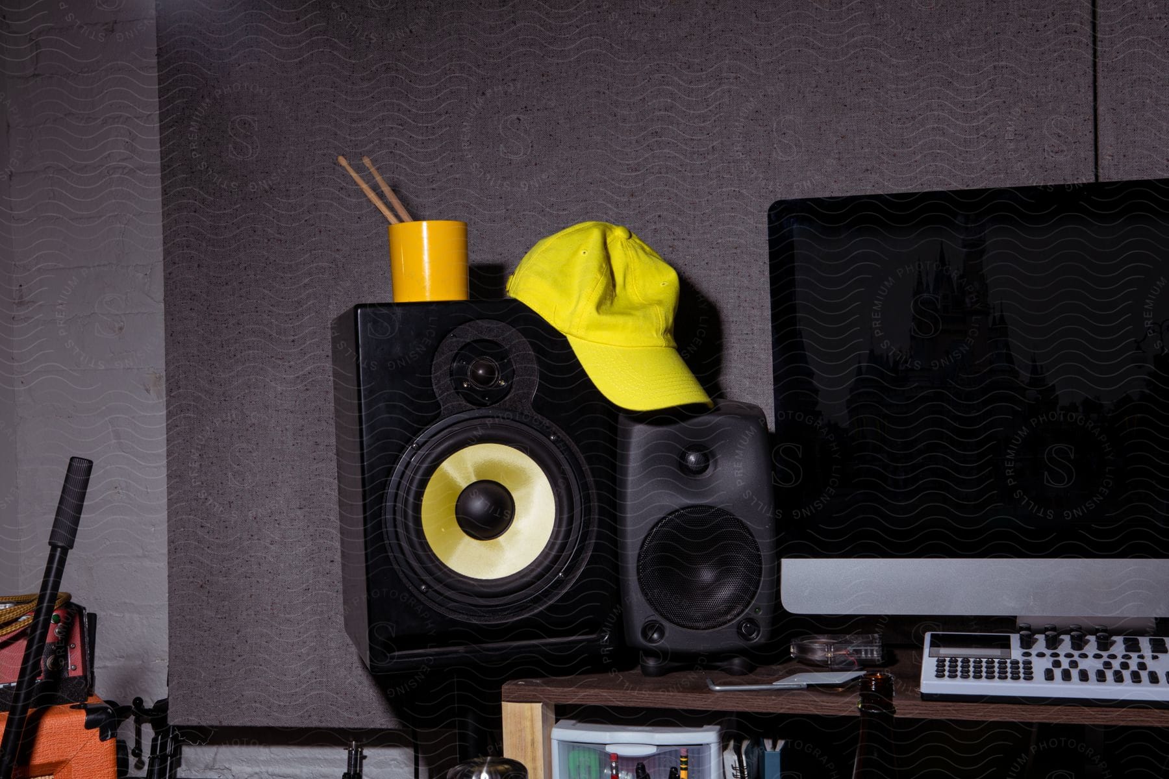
Input: Please tell me the depth of the yellow speaker cone as seen from the camera. In m, please.
Output: 1.41 m.
Input: Distance of the spot at pixel <138, 187> from the lens (m)?
Output: 1.96 m.
Input: please estimate depth for the black foam grip
In m, please.
Output: 1.54 m.
